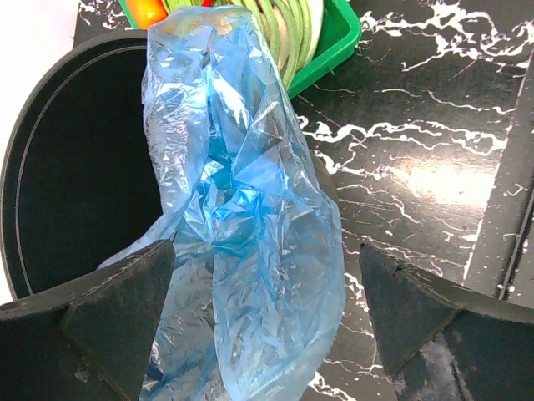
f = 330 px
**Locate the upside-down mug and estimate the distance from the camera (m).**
Not in frame

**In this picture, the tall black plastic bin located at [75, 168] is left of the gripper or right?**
Left

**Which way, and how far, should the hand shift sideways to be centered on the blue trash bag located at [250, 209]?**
Left: 0.007 m

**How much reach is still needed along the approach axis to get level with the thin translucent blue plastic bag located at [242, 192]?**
0.031 m

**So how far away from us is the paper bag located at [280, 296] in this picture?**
Not in this picture

